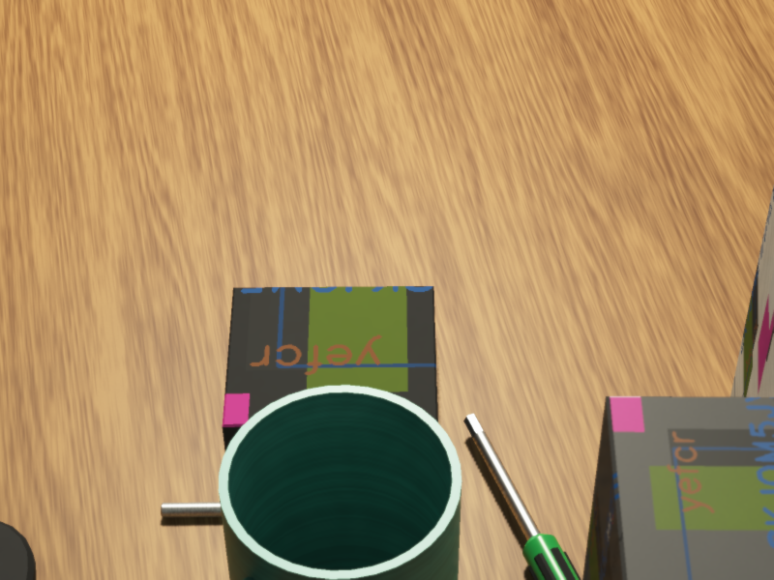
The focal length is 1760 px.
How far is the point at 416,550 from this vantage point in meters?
0.543

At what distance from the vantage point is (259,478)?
598 mm

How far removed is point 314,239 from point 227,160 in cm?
6.8

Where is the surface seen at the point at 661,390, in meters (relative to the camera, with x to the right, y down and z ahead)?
(0.113, 0.041, 0.728)

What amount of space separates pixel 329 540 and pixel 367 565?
0.021 m

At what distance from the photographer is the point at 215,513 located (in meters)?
0.682

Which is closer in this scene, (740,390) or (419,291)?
(740,390)

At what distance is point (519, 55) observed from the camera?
0.881 meters

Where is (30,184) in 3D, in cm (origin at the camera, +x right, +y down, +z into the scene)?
(-16.6, -4.9, 81.8)

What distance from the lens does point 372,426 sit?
0.598 m

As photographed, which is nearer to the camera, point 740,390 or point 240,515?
point 240,515

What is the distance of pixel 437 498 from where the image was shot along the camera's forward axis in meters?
0.597

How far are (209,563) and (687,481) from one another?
13.54 inches

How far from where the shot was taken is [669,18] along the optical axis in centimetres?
90.0

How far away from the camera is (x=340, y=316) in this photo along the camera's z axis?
28.40 inches

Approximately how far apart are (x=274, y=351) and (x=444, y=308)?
0.089 meters

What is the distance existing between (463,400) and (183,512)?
126 millimetres

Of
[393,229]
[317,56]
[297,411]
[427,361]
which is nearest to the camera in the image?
[297,411]

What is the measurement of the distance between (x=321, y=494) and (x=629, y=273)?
0.700 ft

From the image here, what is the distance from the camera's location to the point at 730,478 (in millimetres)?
358

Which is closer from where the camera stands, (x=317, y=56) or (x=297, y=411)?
(x=297, y=411)

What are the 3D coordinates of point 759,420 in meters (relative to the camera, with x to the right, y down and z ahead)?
(0.078, 0.027, 0.369)

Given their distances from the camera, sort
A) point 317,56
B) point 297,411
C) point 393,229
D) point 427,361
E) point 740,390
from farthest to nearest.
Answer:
point 317,56 → point 393,229 → point 427,361 → point 740,390 → point 297,411
